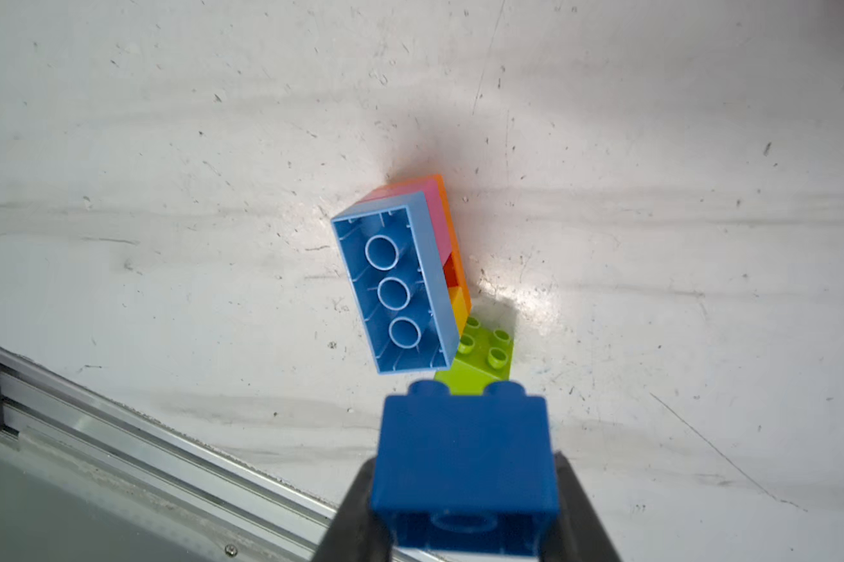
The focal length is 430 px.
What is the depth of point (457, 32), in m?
0.181
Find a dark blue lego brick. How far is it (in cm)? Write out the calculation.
Pixel: (464, 479)
Edge pixels: (376, 459), (555, 471)
Size in pixels = √((555 − 376)² + (471 − 459)²) = 179 px
Real size ≈ 3.1 cm
Distance from the camera = focal length × real size ÷ size in pixels = 430 × 3.1 ÷ 179 = 7.4 cm
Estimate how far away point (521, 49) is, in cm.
17.8
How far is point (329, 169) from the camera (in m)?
0.212
